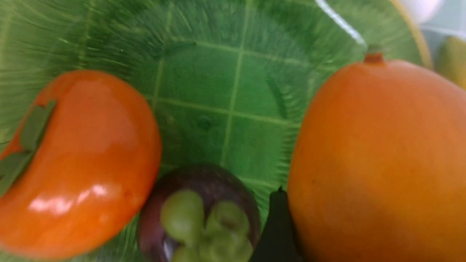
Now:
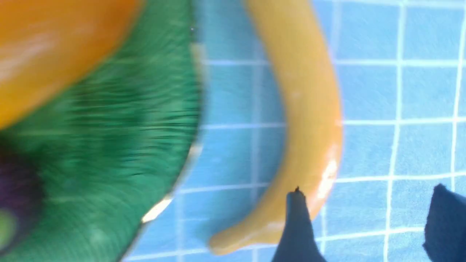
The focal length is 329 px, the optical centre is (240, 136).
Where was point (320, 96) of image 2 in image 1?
out of view
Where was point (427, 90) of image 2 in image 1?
out of view
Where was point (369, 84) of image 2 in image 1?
out of view
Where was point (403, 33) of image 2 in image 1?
out of view
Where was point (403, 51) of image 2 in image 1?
out of view
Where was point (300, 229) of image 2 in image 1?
on the gripper
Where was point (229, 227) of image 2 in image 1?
out of view
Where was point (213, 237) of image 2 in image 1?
out of view
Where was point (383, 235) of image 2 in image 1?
out of view
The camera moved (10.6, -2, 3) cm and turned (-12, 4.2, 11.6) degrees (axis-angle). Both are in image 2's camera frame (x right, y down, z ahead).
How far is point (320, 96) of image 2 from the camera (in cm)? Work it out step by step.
Same point in image 1: out of view, so can't triangulate
Depth ≈ 18.1 cm
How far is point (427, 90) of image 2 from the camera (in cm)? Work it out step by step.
Same point in image 1: out of view, so can't triangulate
Depth ≈ 22.5 cm
